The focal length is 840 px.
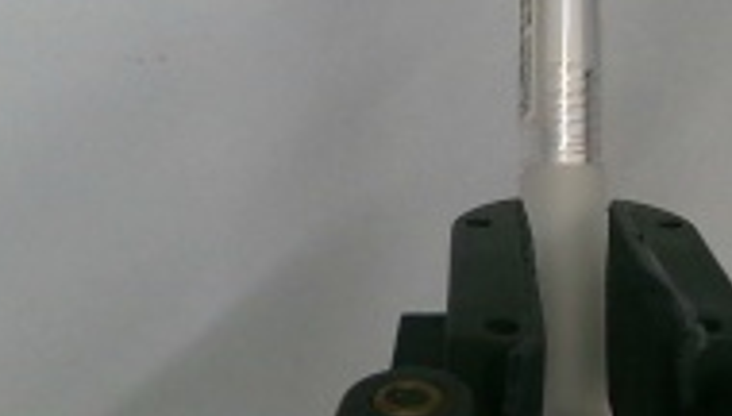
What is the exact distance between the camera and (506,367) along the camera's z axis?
7.7 cm

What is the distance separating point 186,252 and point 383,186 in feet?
0.12

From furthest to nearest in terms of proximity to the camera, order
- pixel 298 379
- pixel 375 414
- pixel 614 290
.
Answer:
pixel 298 379 → pixel 614 290 → pixel 375 414

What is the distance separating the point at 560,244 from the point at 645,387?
0.81 inches

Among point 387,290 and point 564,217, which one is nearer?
point 564,217

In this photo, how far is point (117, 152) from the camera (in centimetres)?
16.4

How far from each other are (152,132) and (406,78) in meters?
0.05

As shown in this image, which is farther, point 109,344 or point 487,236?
point 109,344

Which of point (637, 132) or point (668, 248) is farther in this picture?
point (637, 132)

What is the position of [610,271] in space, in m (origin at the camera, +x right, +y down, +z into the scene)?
(0.030, 0.008, 0.097)

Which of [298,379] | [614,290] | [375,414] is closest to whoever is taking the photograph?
[375,414]

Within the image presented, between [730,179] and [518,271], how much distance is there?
10.1 centimetres

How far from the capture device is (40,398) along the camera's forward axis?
149 mm

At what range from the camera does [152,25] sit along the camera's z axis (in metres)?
0.17

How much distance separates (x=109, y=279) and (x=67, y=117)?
3.2cm

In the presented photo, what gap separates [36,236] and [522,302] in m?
0.10

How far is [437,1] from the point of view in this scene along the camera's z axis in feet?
0.58

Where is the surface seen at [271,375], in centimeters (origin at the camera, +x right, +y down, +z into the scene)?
(-1.6, 3.0, 15.2)

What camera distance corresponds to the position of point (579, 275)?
0.319 feet

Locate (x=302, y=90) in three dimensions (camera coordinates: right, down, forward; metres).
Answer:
(-0.011, -0.023, 0.170)

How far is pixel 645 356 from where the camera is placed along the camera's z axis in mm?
85

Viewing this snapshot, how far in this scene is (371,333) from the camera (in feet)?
0.51

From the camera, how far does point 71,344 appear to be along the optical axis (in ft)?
0.50
